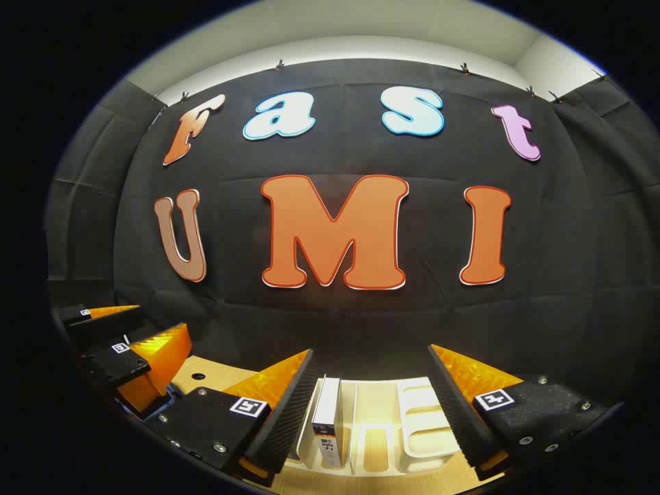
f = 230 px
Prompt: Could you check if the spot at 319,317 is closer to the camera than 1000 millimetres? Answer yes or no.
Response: Yes

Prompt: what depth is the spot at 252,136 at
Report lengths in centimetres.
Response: Somewhere near 58.2 centimetres.

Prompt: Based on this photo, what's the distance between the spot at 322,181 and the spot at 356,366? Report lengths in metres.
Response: approx 0.606 metres

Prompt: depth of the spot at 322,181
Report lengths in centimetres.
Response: 54.0 centimetres from the camera.

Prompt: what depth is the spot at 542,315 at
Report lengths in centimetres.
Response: I'd say 47.6 centimetres.

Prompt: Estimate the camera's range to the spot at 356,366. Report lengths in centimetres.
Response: The camera is 58.2 centimetres from the spot at 356,366.

